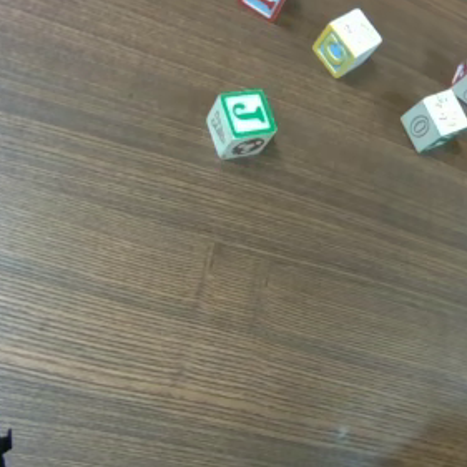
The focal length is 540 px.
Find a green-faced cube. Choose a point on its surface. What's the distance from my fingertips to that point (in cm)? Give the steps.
Where the fingertips would meet: pixel (263, 449), depth: about 9.5 cm
Green-faced cube: pixel (243, 130), depth: about 31.7 cm
Forward = object depth - fingertip depth = 31.7 - 9.5 = 22.2 cm
Right of the fingertips: about -1.4 cm
Down from the fingertips: about -10.9 cm
Straight-line distance = sqrt(forward^2 + right^2 + down^2) = sqrt(22.2^2 + (-1.4)^2 + (-10.9)^2) = 24.8 cm
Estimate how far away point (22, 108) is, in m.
0.304
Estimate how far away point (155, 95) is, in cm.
33.6
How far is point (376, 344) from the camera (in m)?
0.345
